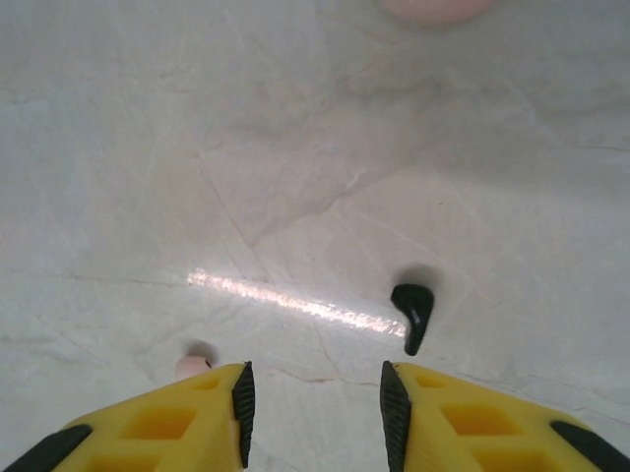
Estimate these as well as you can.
The distance from the surface at (71,381) to the surface at (281,167) is 17.4 centimeters.
In this image, the depth of the surface at (499,289) is roughly 14.5 centimeters.
The depth of the surface at (38,298) exceeds that of the surface at (281,167) by 4.9 centimeters.
From the camera's viewpoint, the farther of the surface at (71,381) and the surface at (567,121) is the surface at (71,381).
